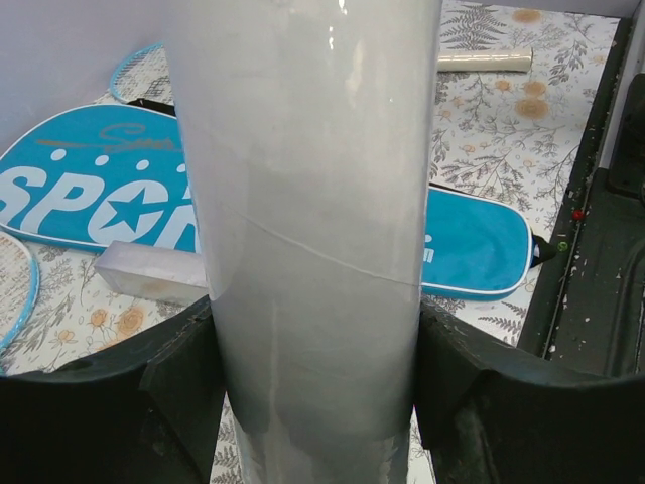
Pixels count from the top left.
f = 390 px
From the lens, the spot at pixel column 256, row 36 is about 68 mm away.
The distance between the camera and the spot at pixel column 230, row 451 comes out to 327 mm.
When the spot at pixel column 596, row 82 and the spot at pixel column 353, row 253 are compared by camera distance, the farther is the spot at pixel column 596, row 82.
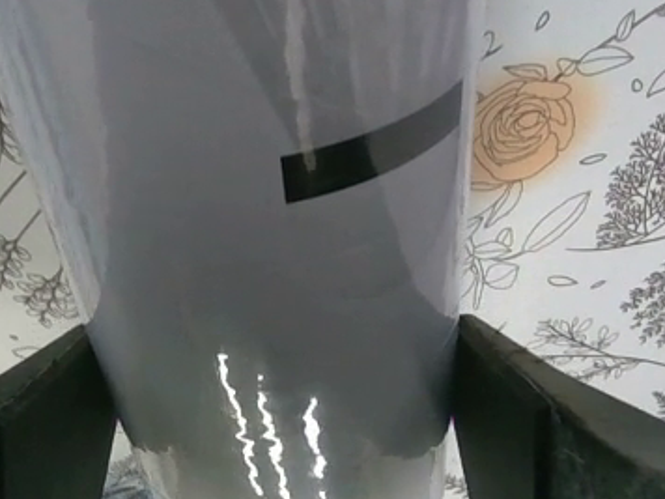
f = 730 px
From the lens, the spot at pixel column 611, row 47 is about 153 mm away.
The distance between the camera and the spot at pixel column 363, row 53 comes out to 85 mm.
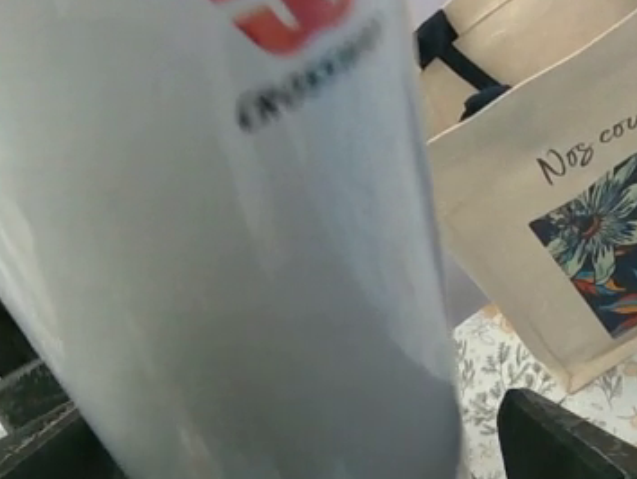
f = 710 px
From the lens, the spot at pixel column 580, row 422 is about 118 mm away.
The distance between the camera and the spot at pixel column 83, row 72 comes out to 65 mm.
